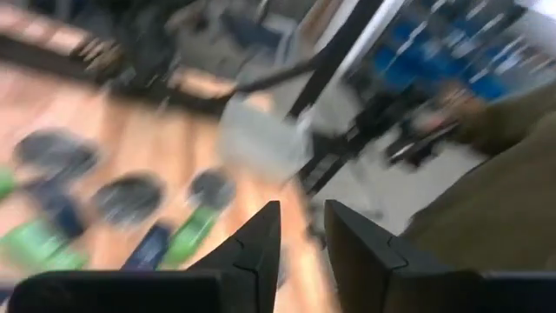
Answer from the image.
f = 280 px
sideways and up-down TCP shift to the green bottle at (188, 238):
6 inches left; 7 inches down.
camera range to the green bottle at (188, 238):
16 inches.
